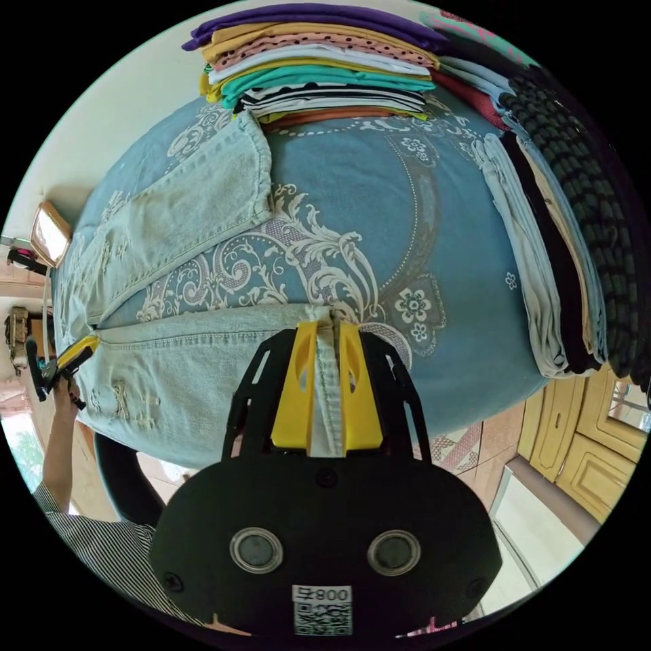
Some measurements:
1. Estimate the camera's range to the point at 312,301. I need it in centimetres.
About 19.4 centimetres.
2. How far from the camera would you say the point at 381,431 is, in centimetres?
It's 6.2 centimetres away.
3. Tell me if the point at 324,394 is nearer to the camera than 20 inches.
Yes.
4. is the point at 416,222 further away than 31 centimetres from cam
No.
